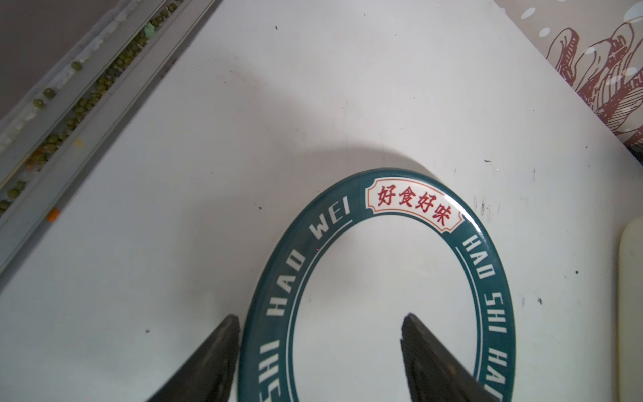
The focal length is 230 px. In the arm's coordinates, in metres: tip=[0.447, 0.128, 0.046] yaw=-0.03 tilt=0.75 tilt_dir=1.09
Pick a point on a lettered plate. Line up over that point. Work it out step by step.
Lettered plate: pixel (387, 250)
Spot straight below the gripper: (299, 311)
Gap right in the picture ≈ 0.058 m
Gap up in the picture ≈ 0.028 m
Picture right, in the arm's axes = (cos(yaw), sin(yaw)) = (cos(-0.03), sin(-0.03)) = (1.000, -0.030)
Picture up, in the arm's axes = (-sin(yaw), cos(yaw)) = (0.030, 1.000)
Move = gap right · picture right + gap up · picture up = 0.058 · (1.000, -0.030) + 0.028 · (0.030, 1.000) = (0.059, 0.026) m
Target = tip + move = (0.447, 0.128) + (0.059, 0.026) = (0.506, 0.154) m
Distance to move = √(0.059² + 0.026²) = 0.064 m
Lined up to begin with (within 0.02 m)? 0.064 ≥ 0.02, so no
